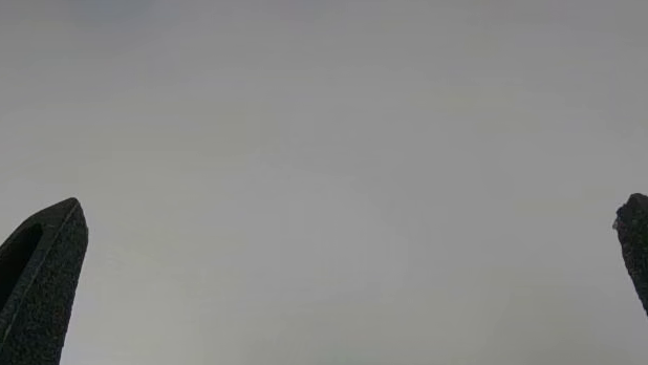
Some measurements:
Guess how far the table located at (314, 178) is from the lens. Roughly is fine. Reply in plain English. 0.33 m.
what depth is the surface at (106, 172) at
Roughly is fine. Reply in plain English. I'd estimate 0.34 m.
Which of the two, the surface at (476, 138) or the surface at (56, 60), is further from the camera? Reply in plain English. The surface at (56, 60) is deeper.
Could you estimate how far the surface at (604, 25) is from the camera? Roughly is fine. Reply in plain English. Looks like 0.44 m.
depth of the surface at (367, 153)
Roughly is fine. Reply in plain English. That's 0.35 m.
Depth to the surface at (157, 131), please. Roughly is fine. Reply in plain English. Close to 0.36 m.
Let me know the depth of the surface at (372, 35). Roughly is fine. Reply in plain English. Somewhere near 0.43 m.
